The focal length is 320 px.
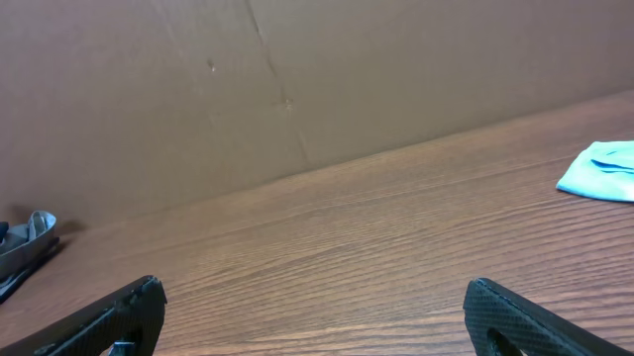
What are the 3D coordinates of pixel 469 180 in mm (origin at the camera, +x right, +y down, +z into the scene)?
(217, 5, 449)

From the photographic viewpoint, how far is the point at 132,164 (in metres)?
0.67

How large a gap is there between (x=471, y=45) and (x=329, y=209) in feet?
1.19

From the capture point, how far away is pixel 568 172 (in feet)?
1.26

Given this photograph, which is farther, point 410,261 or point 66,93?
point 66,93

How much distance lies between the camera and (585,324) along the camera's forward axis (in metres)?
0.24

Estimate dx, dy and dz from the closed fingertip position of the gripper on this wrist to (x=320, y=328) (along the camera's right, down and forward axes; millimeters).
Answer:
(6, 112, 213)

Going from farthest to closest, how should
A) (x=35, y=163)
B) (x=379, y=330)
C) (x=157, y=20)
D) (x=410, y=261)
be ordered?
(x=35, y=163) > (x=157, y=20) > (x=410, y=261) > (x=379, y=330)

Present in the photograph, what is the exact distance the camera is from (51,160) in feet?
2.19

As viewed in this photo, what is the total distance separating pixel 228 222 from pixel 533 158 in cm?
48.7

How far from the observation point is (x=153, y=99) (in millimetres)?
598

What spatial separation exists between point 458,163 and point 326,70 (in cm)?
27.0

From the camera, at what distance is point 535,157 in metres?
0.45

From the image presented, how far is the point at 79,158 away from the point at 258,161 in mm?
376

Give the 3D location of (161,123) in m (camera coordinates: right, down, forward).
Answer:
(-0.294, -0.104, 0.620)

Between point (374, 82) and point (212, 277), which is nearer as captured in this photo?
point (212, 277)

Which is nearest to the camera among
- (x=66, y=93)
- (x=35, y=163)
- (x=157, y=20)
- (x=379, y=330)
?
(x=379, y=330)

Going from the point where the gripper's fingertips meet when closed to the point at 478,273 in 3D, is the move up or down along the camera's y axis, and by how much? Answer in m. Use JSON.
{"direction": "down", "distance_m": 0.059}

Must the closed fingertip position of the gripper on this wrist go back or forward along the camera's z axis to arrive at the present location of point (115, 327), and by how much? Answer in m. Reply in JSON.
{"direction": "back", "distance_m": 0.022}

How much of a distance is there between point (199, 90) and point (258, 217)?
10.12 inches

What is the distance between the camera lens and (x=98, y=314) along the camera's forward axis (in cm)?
6.8

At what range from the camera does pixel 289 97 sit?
588 mm

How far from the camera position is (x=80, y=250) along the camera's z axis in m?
0.66

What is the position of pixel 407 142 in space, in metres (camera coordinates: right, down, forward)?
(0.181, -0.065, 0.621)

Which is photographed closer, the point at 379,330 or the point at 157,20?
the point at 379,330

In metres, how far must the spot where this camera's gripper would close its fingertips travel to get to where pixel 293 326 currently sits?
0.25

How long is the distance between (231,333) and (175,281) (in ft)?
0.53
